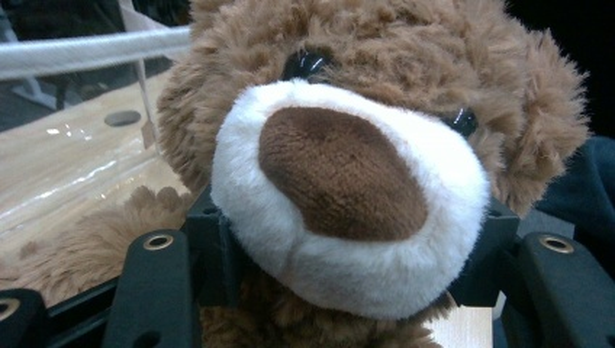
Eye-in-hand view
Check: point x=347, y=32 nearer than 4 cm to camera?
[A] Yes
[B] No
B

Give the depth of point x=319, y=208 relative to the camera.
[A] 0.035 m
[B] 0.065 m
B

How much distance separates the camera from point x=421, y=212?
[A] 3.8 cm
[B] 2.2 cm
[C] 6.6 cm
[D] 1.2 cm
C

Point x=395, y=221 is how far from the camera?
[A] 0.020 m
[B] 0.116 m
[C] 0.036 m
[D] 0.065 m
D

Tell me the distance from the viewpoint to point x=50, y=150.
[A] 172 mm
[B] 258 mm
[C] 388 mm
C

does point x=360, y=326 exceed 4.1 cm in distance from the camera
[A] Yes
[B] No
A

